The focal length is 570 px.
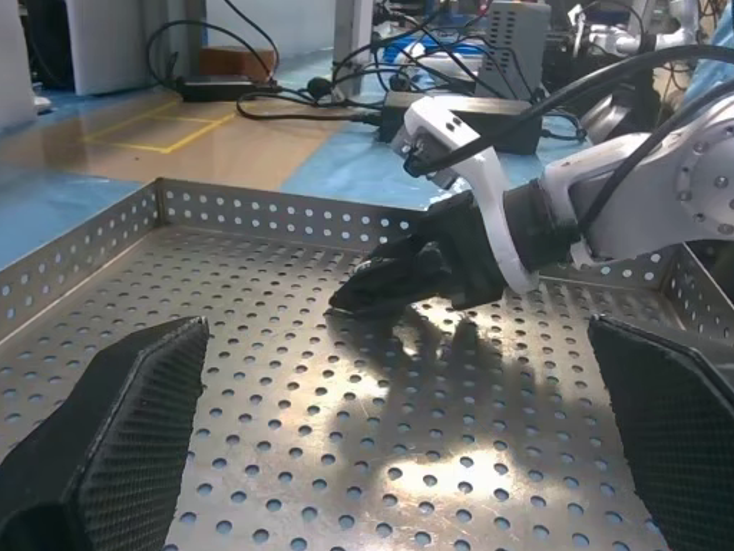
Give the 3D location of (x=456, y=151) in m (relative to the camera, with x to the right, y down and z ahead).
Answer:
(0.047, -0.067, 0.305)

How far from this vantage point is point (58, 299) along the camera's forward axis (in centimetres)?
33.9

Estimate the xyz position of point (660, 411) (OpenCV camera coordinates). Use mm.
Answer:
(42, 20, 83)

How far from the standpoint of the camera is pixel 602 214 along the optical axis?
0.995ft

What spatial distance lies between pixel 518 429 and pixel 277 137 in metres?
0.555

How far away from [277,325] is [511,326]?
142 mm

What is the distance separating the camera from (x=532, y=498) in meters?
0.229

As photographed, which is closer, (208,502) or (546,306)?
(208,502)

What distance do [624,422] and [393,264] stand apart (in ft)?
0.836

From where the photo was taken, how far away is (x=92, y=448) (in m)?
0.061

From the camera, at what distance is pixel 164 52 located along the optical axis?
0.936m

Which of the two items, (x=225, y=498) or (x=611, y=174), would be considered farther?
(x=611, y=174)

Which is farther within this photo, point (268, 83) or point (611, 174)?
point (268, 83)

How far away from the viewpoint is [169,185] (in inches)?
17.49

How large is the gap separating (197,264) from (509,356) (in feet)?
0.728

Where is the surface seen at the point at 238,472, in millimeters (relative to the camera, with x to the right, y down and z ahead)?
(-54, 82, 231)

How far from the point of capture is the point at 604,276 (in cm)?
40.5

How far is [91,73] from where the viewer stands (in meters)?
0.827

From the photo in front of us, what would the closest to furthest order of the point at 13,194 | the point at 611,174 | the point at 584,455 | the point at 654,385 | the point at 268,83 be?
the point at 654,385, the point at 584,455, the point at 611,174, the point at 13,194, the point at 268,83

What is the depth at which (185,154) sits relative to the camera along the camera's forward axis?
2.060 ft

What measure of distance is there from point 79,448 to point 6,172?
0.596 m

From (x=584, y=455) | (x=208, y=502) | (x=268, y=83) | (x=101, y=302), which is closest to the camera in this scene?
(x=208, y=502)

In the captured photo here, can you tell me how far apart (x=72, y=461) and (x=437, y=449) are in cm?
20.9
